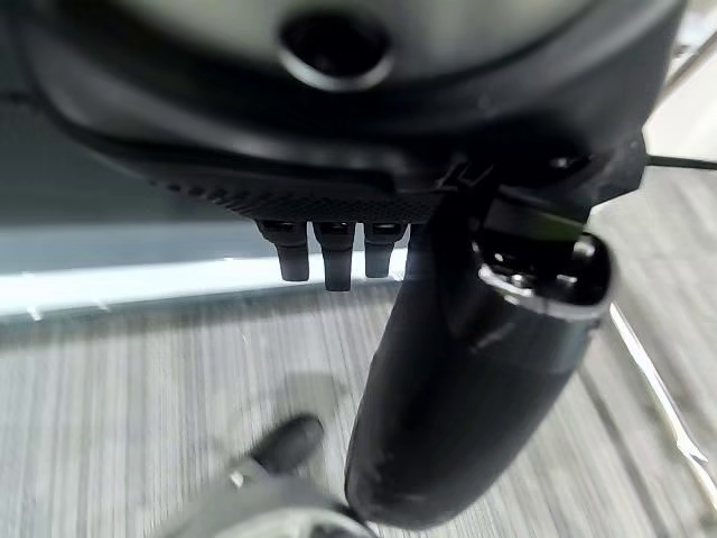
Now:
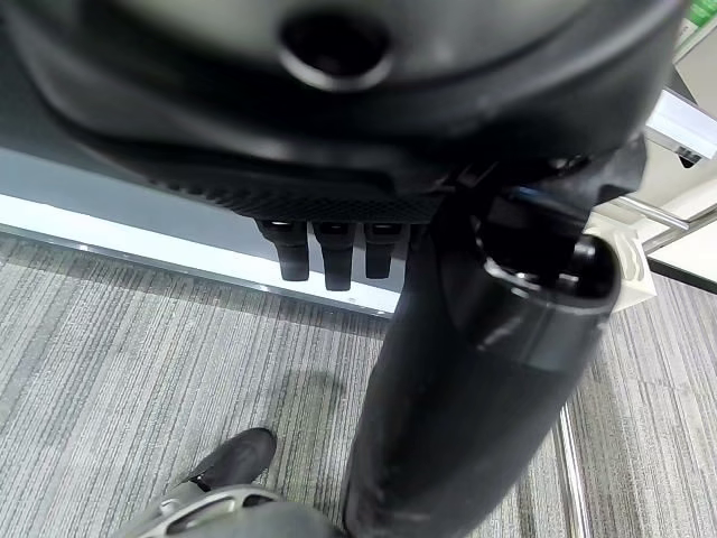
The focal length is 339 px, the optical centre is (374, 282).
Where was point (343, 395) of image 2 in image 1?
hidden
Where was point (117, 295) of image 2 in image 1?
[189, 343]
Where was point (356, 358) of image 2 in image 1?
hidden
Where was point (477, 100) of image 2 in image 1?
on the gripper
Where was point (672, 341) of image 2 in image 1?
[667, 211]
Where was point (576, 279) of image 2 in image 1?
on the gripper
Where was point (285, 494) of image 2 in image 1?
hidden
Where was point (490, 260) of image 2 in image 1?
on the gripper
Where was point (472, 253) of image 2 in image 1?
on the gripper
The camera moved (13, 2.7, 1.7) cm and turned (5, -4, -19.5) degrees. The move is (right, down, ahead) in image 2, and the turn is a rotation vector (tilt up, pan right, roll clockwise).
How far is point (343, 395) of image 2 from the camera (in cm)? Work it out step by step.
Same point in image 1: hidden, so can't triangulate
Depth ≈ 59.8 cm
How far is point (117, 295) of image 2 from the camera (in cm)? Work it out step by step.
Same point in image 1: (189, 343)
Lens distortion: small
With the camera's turn undone = (189, 343) rotated by (-5, 4, 19.5) degrees = (202, 310)
Parallax in x = 202 - 117 = 85 px
Pixels from centre = 202 - 374 = -172 px
Depth = (focal length × move right - pixels from centre × move ahead) / parallax = (339 × 13 - (-172) × 1.7) / 85 = (4407 - (-292.4)) / 85 = 4699.4 / 85 = 55.3 cm
